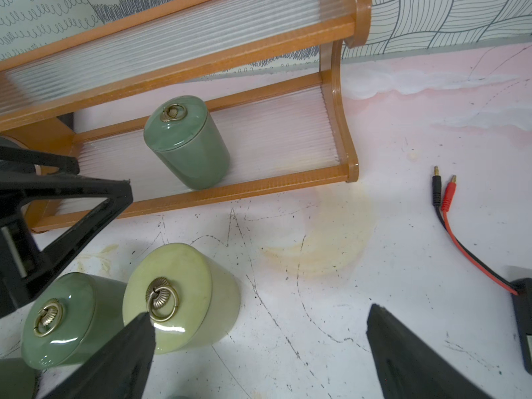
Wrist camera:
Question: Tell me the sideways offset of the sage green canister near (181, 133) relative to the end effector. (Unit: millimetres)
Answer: Roughly 85 mm to the left for the sage green canister near (181, 133).

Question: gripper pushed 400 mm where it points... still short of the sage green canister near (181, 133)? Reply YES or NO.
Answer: NO

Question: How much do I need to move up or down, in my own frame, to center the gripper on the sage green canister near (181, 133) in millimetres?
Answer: You need 36 mm up.

